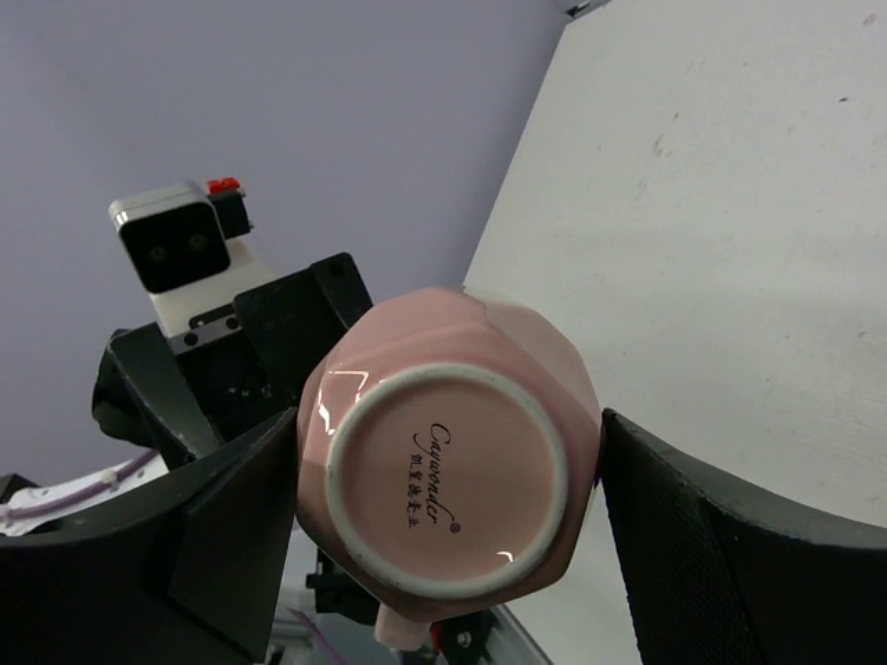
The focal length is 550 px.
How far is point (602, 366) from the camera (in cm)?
50.0
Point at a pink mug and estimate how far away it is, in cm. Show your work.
Position in the image: (451, 414)
Edge pixels: (376, 306), (515, 598)
Size in pixels = √((515 - 376)² + (598 - 306)²) = 323 px
True size ≈ 6.6 cm
Distance = focal length × true size / size in pixels = 550 × 6.6 / 323 = 11.2 cm
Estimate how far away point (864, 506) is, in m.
0.29
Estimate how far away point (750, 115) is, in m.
0.45
